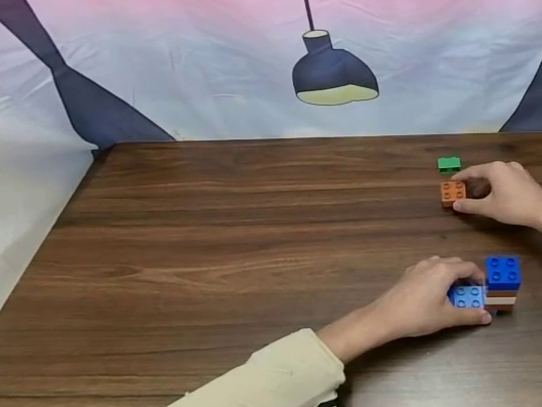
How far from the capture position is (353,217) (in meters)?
0.649

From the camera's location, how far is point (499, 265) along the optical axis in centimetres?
45.1

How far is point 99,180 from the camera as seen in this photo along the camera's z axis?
80.5 cm

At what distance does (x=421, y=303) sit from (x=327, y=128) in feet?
1.210

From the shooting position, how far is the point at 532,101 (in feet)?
1.991

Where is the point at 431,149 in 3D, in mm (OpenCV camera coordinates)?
(231, -86, 689)

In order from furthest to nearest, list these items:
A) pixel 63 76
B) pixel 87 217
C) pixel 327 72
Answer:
pixel 87 217
pixel 63 76
pixel 327 72

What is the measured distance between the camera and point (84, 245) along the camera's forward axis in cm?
73.4

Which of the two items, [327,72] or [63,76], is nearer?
[327,72]

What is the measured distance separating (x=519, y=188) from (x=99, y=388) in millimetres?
501

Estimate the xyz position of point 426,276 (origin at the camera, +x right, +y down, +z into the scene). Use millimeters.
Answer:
(155, 86, 489)

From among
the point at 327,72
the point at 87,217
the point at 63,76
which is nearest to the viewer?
the point at 327,72

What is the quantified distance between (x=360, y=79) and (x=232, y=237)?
281mm

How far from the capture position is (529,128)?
66.5 cm

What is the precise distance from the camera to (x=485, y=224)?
58.6 centimetres

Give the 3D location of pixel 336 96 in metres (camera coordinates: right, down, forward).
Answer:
(0.083, -0.161, 0.654)

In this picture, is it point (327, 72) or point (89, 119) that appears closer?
point (327, 72)

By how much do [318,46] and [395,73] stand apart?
107 millimetres

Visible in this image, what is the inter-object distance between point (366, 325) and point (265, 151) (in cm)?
39.1

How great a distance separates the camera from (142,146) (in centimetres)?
84.7

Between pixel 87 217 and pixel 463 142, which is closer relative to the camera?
pixel 463 142

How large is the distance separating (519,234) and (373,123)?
0.281 m

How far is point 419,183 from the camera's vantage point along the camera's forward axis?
65.3cm
